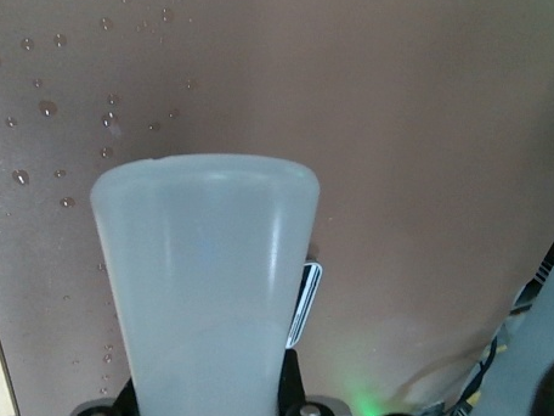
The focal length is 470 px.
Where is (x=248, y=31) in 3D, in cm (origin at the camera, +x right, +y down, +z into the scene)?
(-2.3, -14.3, 37.6)

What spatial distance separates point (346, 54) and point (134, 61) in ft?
0.629

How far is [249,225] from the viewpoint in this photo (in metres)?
0.131

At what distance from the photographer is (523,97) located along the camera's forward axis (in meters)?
0.572

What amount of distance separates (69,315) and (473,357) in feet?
2.601

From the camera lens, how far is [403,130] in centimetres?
51.6

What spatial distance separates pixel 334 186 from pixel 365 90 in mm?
109

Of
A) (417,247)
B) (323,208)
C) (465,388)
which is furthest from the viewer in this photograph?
(465,388)

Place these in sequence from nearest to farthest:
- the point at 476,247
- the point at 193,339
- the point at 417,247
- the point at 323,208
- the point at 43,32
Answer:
the point at 193,339
the point at 43,32
the point at 323,208
the point at 417,247
the point at 476,247

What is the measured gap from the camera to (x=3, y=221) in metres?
0.373

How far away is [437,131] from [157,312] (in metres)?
0.479

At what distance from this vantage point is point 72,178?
1.244 feet

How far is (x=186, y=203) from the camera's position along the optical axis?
127 millimetres

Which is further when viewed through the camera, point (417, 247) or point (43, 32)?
point (417, 247)

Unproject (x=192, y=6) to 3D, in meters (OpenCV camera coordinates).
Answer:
(-0.063, -0.151, 0.346)

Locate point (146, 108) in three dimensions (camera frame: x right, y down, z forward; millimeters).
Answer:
(-106, -80, 374)

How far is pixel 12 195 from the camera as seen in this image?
14.35 inches

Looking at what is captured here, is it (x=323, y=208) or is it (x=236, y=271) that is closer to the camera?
(x=236, y=271)

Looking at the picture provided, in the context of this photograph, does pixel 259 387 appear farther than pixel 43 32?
No

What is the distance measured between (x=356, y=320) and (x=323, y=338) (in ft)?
0.181

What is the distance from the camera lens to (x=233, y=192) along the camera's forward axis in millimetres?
129

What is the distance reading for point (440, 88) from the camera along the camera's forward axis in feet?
1.656

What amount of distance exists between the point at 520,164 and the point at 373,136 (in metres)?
0.270
